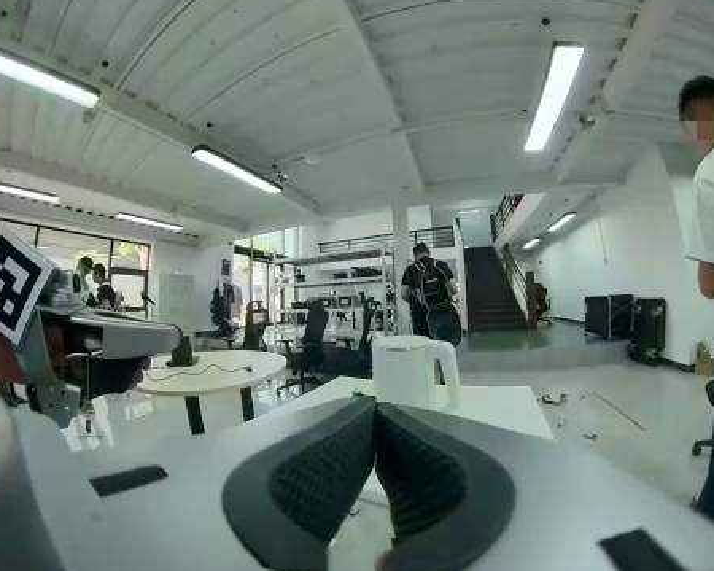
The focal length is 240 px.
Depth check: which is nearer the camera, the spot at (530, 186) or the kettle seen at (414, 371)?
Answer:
The kettle seen at (414, 371).
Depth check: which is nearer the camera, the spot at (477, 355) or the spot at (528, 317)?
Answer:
The spot at (477, 355).
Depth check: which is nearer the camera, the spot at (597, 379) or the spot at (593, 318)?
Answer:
The spot at (597, 379).
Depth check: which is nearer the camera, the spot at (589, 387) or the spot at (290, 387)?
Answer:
The spot at (589, 387).
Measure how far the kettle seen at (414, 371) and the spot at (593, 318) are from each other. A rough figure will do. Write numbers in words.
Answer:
Four hundred two centimetres.
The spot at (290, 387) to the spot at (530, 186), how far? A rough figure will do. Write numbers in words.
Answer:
Four hundred eight centimetres.
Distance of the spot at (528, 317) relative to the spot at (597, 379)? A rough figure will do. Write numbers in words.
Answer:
Two hundred seventeen centimetres.
